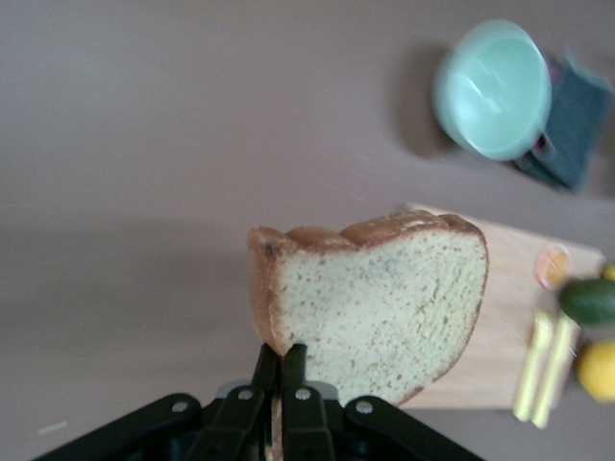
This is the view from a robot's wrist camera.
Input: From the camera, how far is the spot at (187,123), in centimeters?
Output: around 32.0cm
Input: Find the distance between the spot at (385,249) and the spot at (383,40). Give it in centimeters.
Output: around 28.8cm
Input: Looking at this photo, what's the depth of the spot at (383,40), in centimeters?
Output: around 36.7cm
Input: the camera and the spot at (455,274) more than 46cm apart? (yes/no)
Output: no
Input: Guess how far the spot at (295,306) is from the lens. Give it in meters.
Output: around 0.146m
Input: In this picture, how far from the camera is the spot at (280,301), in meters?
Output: around 0.142m
